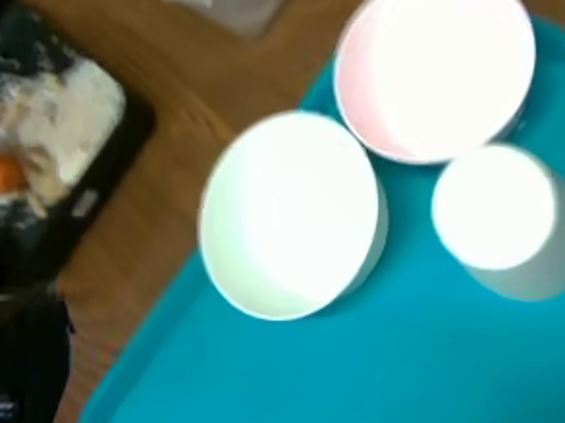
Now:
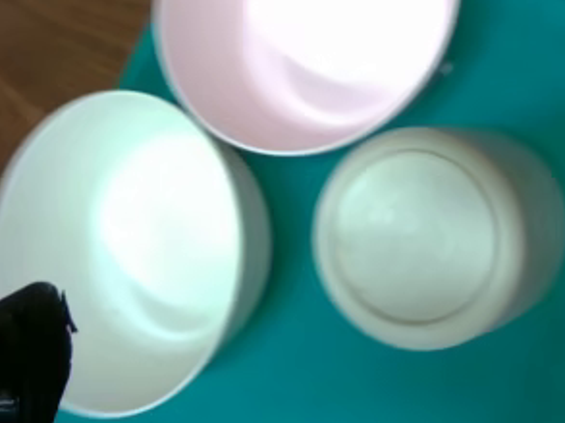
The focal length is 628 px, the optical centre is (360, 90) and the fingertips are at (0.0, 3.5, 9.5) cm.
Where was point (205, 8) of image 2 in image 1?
[365, 65]
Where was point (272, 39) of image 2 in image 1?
[405, 91]
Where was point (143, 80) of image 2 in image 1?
[319, 103]
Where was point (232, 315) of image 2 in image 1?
[363, 261]
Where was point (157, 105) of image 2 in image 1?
[325, 121]
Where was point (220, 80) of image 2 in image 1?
[372, 109]
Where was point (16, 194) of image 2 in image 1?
[225, 171]
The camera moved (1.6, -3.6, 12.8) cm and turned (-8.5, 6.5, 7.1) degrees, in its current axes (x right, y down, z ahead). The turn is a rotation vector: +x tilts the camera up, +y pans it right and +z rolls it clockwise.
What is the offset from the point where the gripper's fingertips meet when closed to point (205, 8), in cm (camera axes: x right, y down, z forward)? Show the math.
In image 1: (365, 65)
Lens distortion: small
Corrected for the turn = (365, 65) rotated by (8.5, -6.5, -7.1) degrees = (284, -26)
Shift in x = 284 - 205 = 79 px
Pixels from centre = 284 - 360 = -76 px
Depth = (focal length * move right - pixels from centre * move ahead) / shift = (628 * 1.6 - (-76) * 12.8) / 79 = (1004.8 - (-972.8)) / 79 = 1977.6 / 79 = 25.0 cm
Right of the camera = (x - centre x) * depth / focal length = (205 - 360) * 25.0 / 628 = -6.2 cm
Down from the camera = (y - centre y) * depth / focal length = (8 - 90) * 25.0 / 628 = -3.3 cm
Offset = (right, down, depth) - fingertips = (-6.2, -3.3, 25.0) - (0.0, 3.5, 9.5) = (-6.2, -6.8, 15.5) cm
Is that point where the fingertips would close? no
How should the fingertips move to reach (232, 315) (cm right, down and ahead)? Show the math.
In image 1: (363, 261)
Lens distortion: small
Corrected for the turn = (363, 261) rotated by (8.5, -6.5, -7.1) degrees = (307, 167)
Shift in y = 167 - 315 = -148 px
Pixels from centre = 167 - 90 = 77 px
Depth = (focal length * move down - pixels from centre * move ahead) / shift = (628 * (-3.6) - 77 * 12.8) / (-148) = (-2260.8 - 985.6) / (-148) = -3246.4 / (-148) = 21.9 cm
Right of the camera = (x - centre x) * depth / focal length = (232 - 360) * 21.9 / 628 = -4.5 cm
Down from the camera = (y - centre y) * depth / focal length = (315 - 90) * 21.9 / 628 = 7.8 cm
Offset = (right, down, depth) - fingertips = (-4.5, 7.8, 21.9) - (0.0, 3.5, 9.5) = (-4.5, 4.3, 12.4) cm
Is that point where the fingertips would close? no
